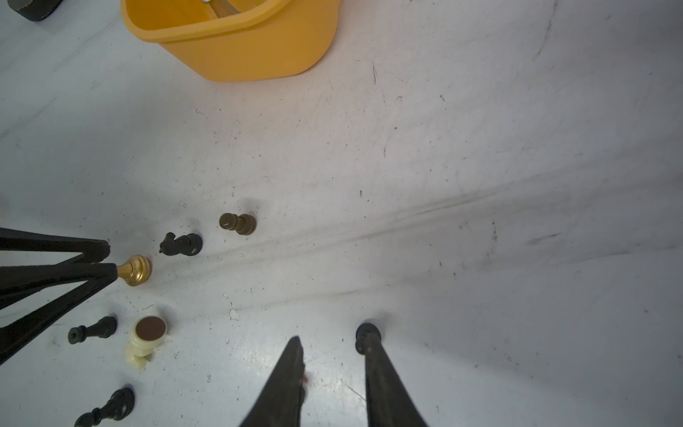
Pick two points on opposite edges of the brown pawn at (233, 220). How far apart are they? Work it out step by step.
Actual size ~ 2.7 cm
Endpoints: (220, 216), (255, 228)
Size in pixels = sqrt((255 - 220)**2 + (228 - 216)**2) = 37 px
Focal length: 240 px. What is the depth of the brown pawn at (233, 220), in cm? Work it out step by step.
Distance from the camera = focal length * actual size / size in pixels = 240 * 2.7 / 37 = 17.5 cm
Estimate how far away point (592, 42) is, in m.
0.142
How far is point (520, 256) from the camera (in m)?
0.136
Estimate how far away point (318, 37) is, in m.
0.170
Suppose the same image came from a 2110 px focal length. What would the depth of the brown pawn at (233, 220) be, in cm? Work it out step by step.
Distance from the camera = focal length * actual size / size in pixels = 2110 * 2.7 / 37 = 154.0 cm
